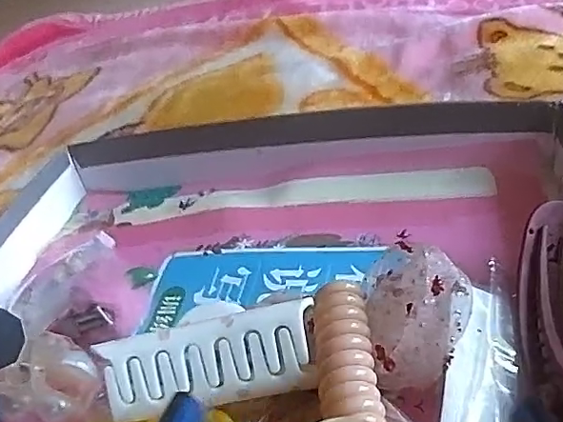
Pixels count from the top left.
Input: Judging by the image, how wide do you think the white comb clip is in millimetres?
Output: 26 mm
